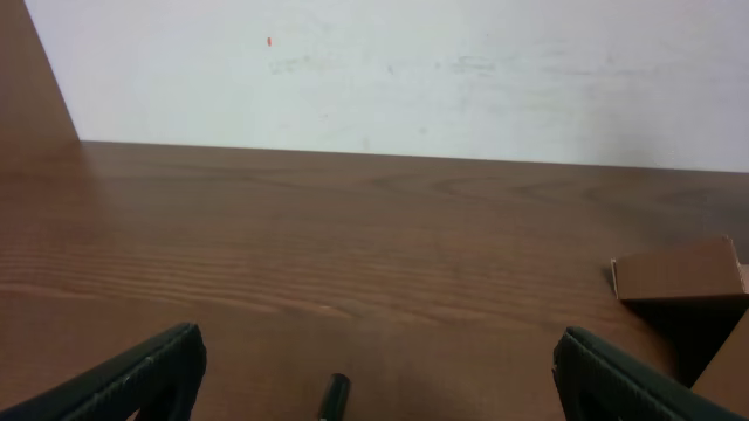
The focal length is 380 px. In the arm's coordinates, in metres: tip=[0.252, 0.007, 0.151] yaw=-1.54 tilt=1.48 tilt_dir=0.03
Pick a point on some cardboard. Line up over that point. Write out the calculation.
Cardboard: pixel (691, 275)
Spot straight below the gripper: below the picture
Offset right in the picture: about 0.215 m
Offset up in the picture: about 0.134 m
Picture right, in the arm's axes = (cos(yaw), sin(yaw)) = (cos(-1.54), sin(-1.54)) = (0.031, -1.000)
Picture up, in the arm's axes = (-sin(yaw), cos(yaw)) = (1.000, 0.031)
Move = offset right * picture right + offset up * picture up = 0.215 * (0.031, -1.000) + 0.134 * (1.000, 0.031) = (0.141, -0.211) m
Target = tip + move = (0.252, 0.007) + (0.141, -0.211) = (0.393, -0.204) m
Length of the move = sqrt(0.141^2 + (-0.211)^2) = 0.254 m
Lined up to begin with (within 0.02 m)? 0.254 >= 0.02, so no
